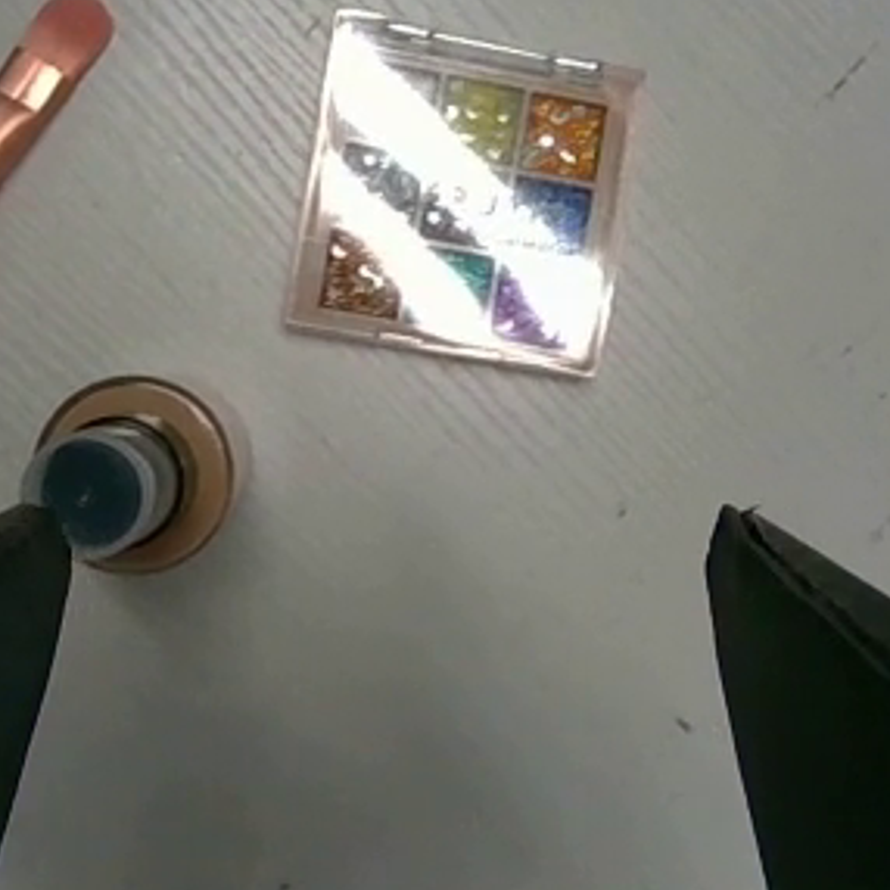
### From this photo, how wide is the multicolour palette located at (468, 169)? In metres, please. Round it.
0.07m.

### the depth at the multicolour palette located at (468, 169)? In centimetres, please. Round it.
28cm.

